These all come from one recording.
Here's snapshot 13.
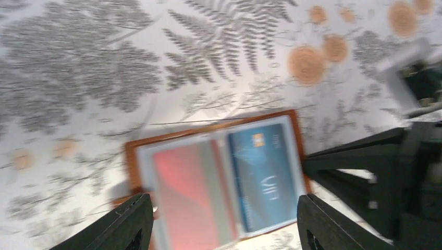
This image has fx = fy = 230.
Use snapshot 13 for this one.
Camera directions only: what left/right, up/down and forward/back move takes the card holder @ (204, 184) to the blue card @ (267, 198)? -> 53 millimetres to the right, 14 millimetres down and 11 millimetres forward
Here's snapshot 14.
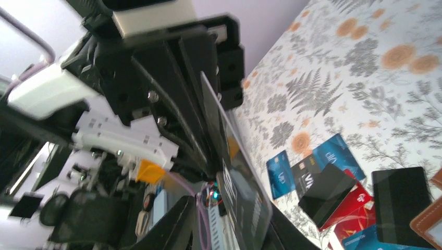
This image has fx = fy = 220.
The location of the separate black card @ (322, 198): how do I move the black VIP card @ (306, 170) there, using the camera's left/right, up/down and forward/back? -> 8 millimetres to the right, 33 millimetres down and 46 millimetres back
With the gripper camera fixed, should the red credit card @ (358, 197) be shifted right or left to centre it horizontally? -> Left
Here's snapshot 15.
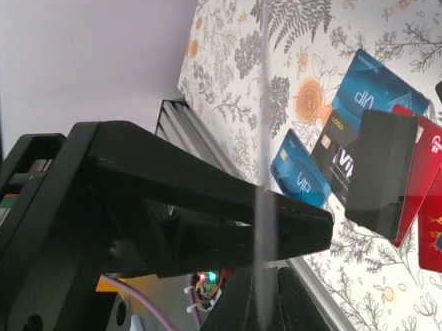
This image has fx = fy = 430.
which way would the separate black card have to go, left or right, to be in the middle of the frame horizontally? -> Left
